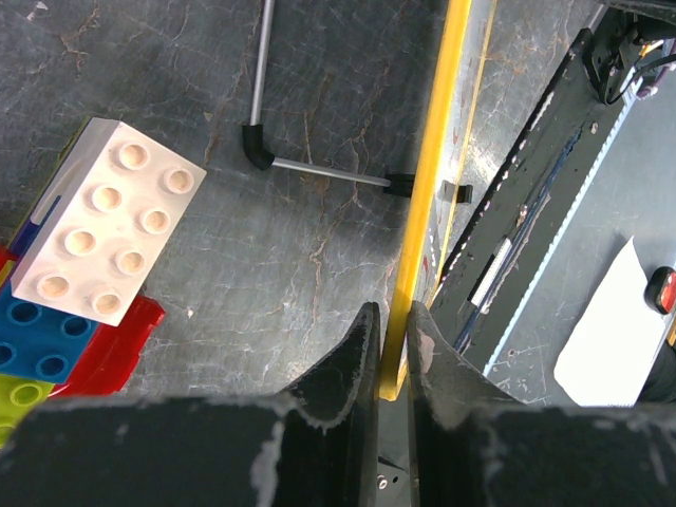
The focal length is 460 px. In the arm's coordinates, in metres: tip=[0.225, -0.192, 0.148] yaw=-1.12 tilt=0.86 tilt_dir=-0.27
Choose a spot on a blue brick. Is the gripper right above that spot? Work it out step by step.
Blue brick: at (29, 340)
Where the gripper would land: (238, 232)
Offset right in the picture ~ -0.097 m
Offset up in the picture ~ -0.013 m
Picture right, in the arm's axes = (cos(yaw), sin(yaw)) = (cos(-1.12), sin(-1.12)) = (0.436, -0.900)
Picture up, in the arm's axes = (-sin(yaw), cos(yaw)) = (0.900, 0.436)
Move = offset right * picture right + offset up * picture up = -0.097 * (0.436, -0.900) + (-0.013) * (0.900, 0.436) = (-0.054, 0.082) m
Target = tip + move = (0.225, -0.192) + (-0.054, 0.082) = (0.171, -0.110) m
Length of the move = sqrt((-0.054)**2 + 0.082**2) = 0.098 m
Lined up (within 0.02 m)? 0.098 >= 0.02, so no
